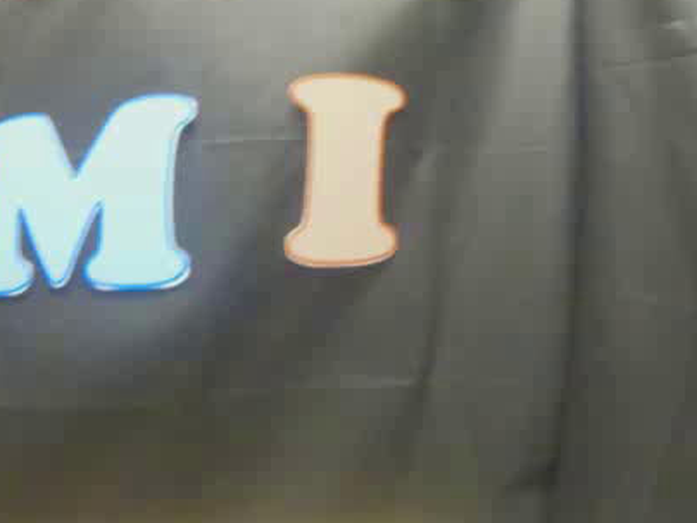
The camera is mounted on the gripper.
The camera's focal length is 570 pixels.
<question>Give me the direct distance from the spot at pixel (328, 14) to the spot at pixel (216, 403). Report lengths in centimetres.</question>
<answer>In the real scene, the spot at pixel (328, 14) and the spot at pixel (216, 403) are separated by 65.5 cm, point to point.</answer>
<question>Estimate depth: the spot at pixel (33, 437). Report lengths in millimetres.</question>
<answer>The distance between the lens and the spot at pixel (33, 437) is 651 mm.</answer>
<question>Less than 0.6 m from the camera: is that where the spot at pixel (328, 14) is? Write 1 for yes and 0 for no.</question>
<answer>0</answer>
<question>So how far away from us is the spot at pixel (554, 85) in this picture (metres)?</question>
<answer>Seen from the camera, the spot at pixel (554, 85) lies at a depth of 0.747 m.</answer>
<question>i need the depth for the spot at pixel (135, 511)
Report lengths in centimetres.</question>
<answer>The distance from the camera to the spot at pixel (135, 511) is 67.2 cm.</answer>
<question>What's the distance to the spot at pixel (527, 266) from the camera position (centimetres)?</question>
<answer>The camera is separated from the spot at pixel (527, 266) by 78.7 cm.</answer>
